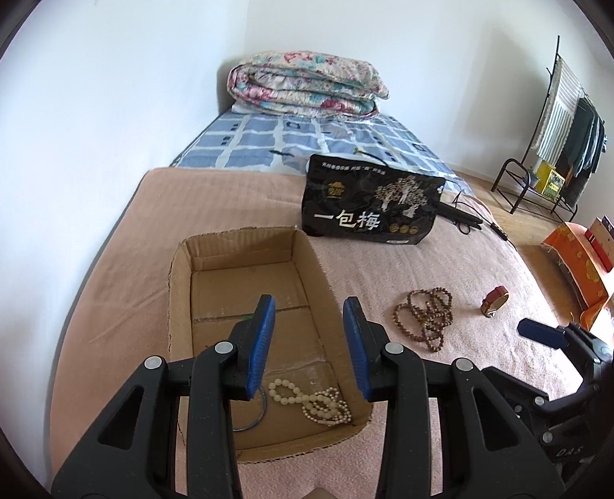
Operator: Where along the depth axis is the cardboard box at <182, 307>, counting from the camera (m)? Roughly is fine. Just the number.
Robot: 0.25
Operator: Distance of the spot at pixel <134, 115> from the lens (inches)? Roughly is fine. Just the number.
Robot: 14
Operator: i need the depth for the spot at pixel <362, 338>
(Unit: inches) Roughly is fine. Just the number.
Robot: 3
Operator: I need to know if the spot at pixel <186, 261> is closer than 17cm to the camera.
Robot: No
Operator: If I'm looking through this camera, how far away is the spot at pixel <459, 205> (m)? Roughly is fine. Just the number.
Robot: 0.58
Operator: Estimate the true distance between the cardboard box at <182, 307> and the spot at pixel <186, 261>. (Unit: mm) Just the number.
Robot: 70
